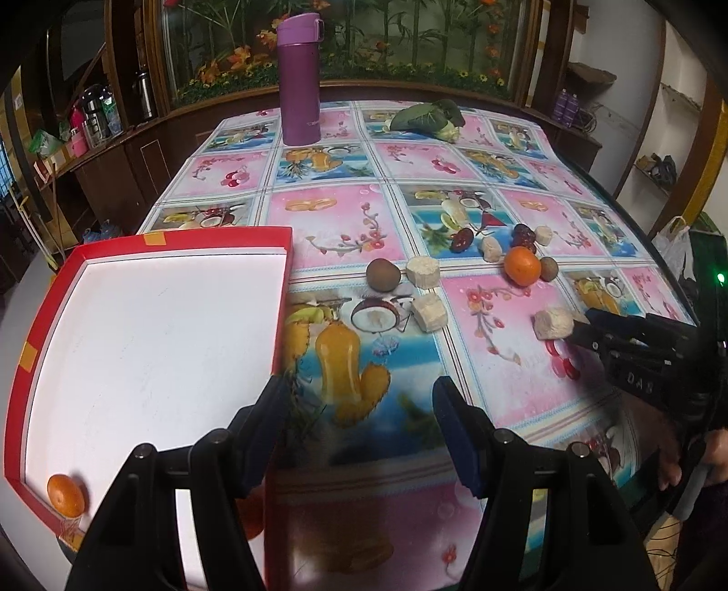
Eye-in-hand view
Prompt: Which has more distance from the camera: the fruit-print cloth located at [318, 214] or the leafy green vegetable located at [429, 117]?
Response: the leafy green vegetable

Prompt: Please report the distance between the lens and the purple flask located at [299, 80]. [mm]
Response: 296 mm

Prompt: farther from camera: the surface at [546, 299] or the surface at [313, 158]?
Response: the surface at [313, 158]

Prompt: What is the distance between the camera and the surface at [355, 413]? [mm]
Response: 153 mm

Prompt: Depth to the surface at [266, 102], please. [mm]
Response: 926 mm

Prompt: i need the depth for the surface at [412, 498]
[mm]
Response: 124 mm

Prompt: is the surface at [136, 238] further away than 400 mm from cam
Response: nope

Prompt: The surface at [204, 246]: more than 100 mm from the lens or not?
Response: yep

